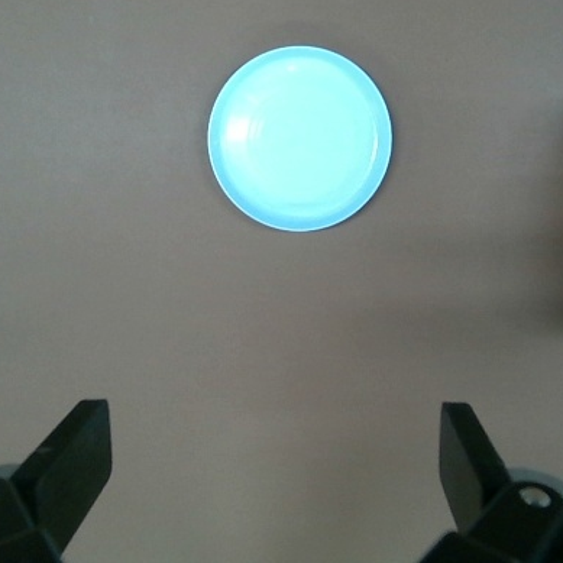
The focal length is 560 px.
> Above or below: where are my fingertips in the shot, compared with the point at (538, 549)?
above
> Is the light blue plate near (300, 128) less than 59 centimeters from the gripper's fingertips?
yes
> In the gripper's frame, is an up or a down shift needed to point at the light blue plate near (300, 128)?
up
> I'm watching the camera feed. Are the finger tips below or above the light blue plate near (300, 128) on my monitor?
below
